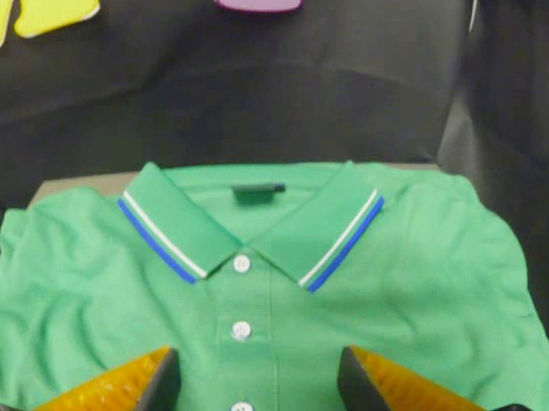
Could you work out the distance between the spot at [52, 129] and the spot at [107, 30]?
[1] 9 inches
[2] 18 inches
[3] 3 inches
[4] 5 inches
[1] 9 inches
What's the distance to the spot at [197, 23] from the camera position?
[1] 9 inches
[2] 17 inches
[2] 17 inches
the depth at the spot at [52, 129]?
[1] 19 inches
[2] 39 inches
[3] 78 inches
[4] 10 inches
[1] 19 inches
